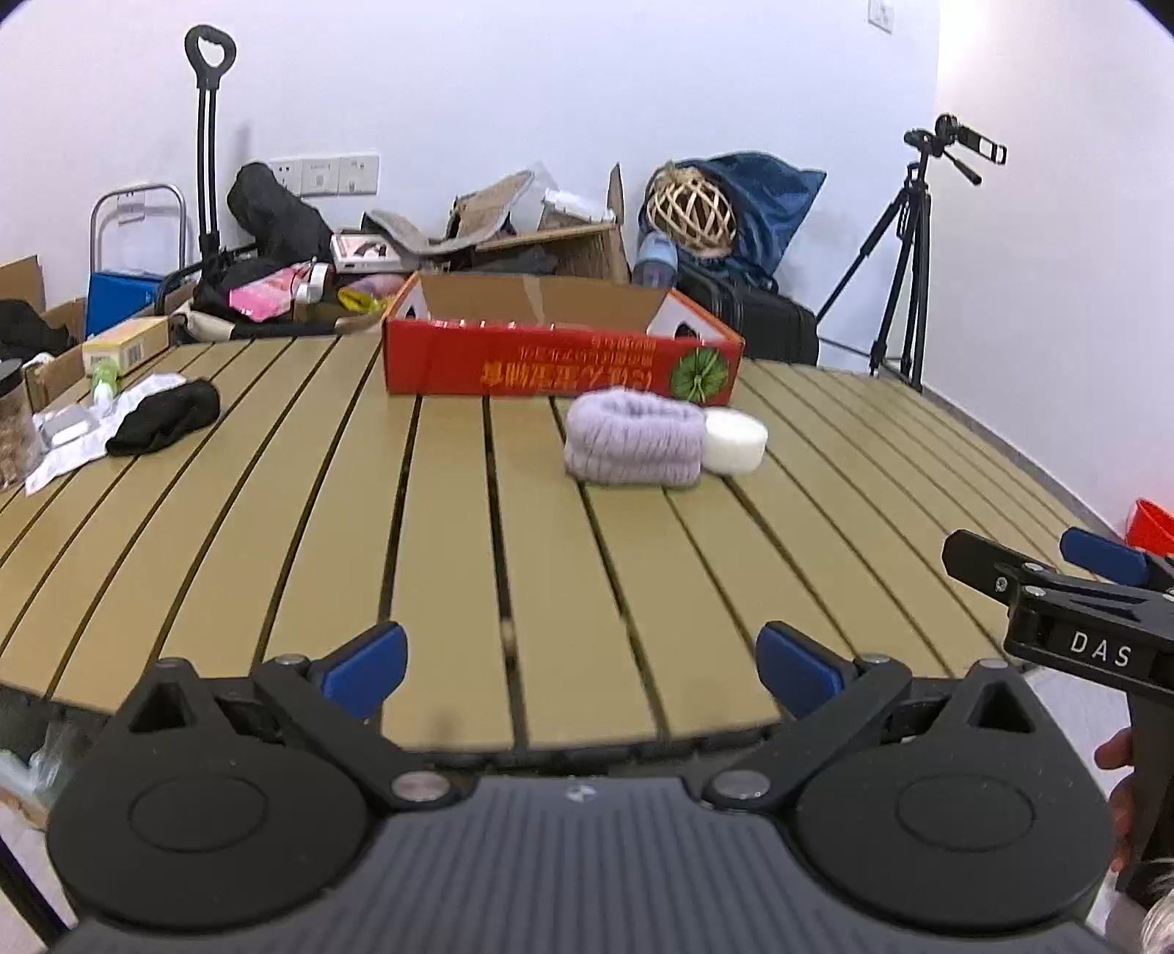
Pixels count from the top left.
Operator: Tell me if the purple woven pouch would slide into a 8.4 centimetres opening without touching the sides. Answer yes or no.
Robot: yes
Operator: I'd like the distance from the camera to the white foam cylinder. (in centimeters) Round it. Don't use digits.
Robot: forty-one centimetres
Operator: Along its longest axis, how long is the purple woven pouch? (in centimeters) Round it. Don't use digits.
Robot: nine centimetres
